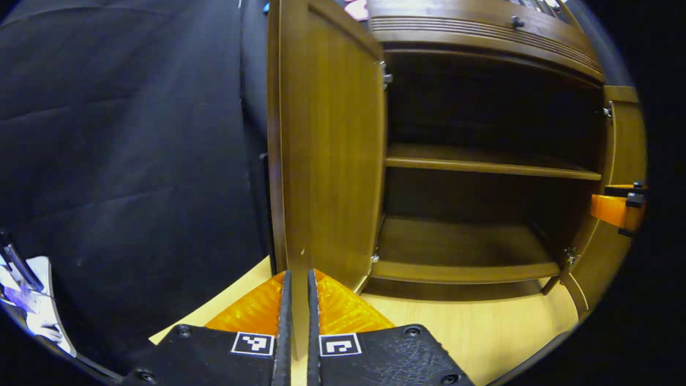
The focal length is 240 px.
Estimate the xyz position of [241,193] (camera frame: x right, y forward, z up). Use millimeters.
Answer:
(-374, 815, -8)

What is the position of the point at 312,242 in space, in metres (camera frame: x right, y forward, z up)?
(-0.024, 0.189, -0.047)

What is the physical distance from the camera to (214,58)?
56.8 cm

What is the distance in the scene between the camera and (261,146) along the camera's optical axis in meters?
0.824

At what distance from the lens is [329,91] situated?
170mm

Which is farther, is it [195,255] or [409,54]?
[195,255]

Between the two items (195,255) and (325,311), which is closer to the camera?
(325,311)

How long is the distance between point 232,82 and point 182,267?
2.501ft

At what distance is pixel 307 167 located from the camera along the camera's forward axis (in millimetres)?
161

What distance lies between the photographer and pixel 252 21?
0.632m

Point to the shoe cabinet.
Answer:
(479, 29)

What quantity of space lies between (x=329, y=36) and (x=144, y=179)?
0.650 metres

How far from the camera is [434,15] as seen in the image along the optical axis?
0.244 m

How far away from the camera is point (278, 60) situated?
0.109 metres

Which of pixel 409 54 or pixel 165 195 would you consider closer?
pixel 409 54

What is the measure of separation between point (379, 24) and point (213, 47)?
615 mm

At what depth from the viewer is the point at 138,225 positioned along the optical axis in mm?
485

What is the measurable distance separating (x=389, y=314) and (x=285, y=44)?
558 millimetres
